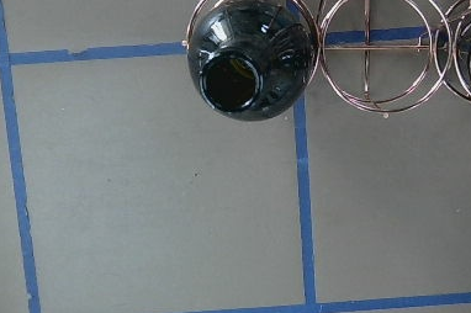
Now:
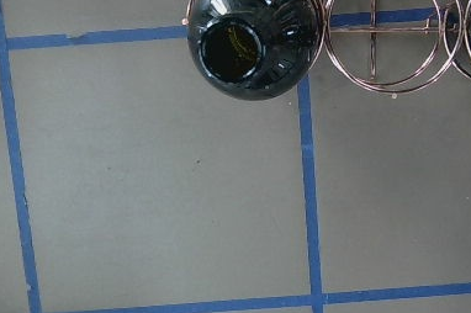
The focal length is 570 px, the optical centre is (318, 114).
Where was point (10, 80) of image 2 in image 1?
[13, 94]
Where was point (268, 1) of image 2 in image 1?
[265, 28]
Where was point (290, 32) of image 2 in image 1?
[286, 56]
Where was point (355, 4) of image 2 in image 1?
[349, 22]
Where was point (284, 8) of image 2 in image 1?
[280, 33]
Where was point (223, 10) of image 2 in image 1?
[223, 36]
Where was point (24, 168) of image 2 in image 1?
[25, 180]
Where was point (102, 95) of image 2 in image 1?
[103, 109]
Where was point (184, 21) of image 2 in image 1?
[184, 42]
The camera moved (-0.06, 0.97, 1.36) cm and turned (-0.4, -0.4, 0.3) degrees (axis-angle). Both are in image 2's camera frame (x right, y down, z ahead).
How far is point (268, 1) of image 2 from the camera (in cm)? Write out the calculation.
Match in image 1: (265, 28)
Lens distortion: small
With the camera's turn undone = (265, 28) rotated by (0.4, 0.4, -0.3) degrees = (268, 24)
Parallax in y = 24 - 1 = 23 px
Pixels from centre = 24 - 114 = -90 px
Depth = (focal length * move down - pixels from centre * move ahead) / parallax = (570 * 0.97 - (-90) * 1.36) / 23 = (552.9 - (-122.4)) / 23 = 675.3 / 23 = 29.4 cm
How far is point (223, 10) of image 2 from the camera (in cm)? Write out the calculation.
Match in image 1: (223, 36)
Lens distortion: small
With the camera's turn undone = (223, 36) rotated by (0.4, 0.4, -0.3) degrees = (227, 33)
Parallax in y = 33 - 10 = 23 px
Pixels from centre = 33 - 114 = -81 px
Depth = (focal length * move down - pixels from centre * move ahead) / parallax = (570 * 0.97 - (-81) * 1.36) / 23 = (552.9 - (-110.16)) / 23 = 663.06 / 23 = 28.8 cm
